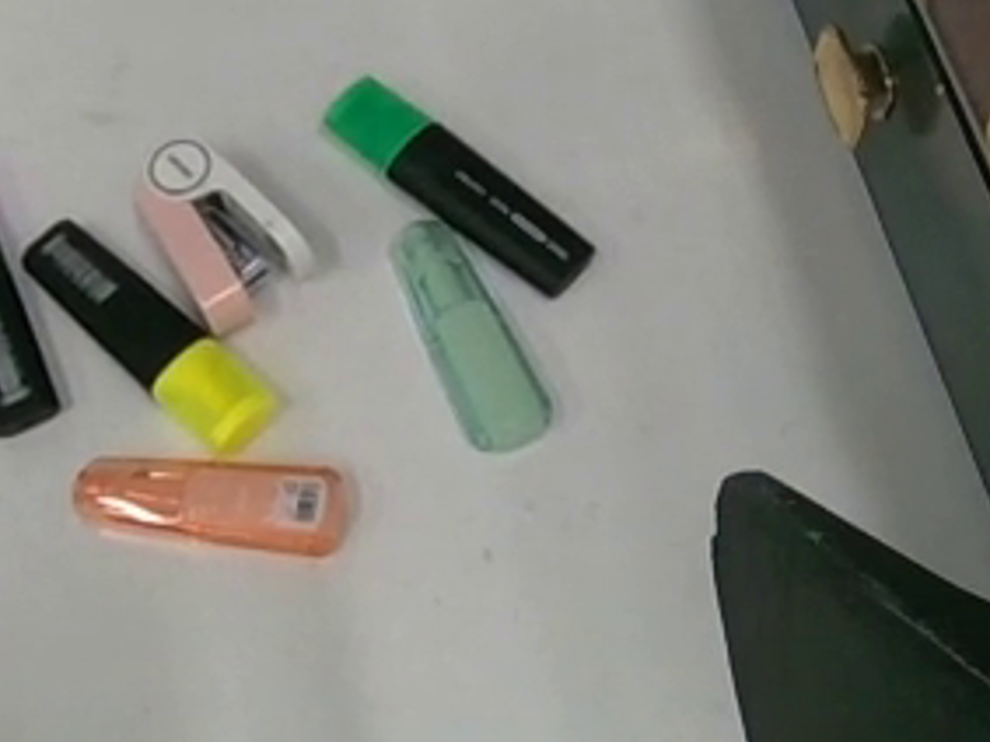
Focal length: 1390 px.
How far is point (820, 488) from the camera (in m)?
0.42
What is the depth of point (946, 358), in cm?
42.7
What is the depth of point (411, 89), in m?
0.50
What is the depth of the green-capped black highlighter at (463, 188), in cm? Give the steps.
Actual size ~ 10.7 cm
Edges: (336, 94), (578, 273)
Size in pixels = sqrt((578 - 336)**2 + (273 - 94)**2) = 301 px
Depth = focal length * actual size / size in pixels = 1390 * 10.7 / 301 = 49.4 cm
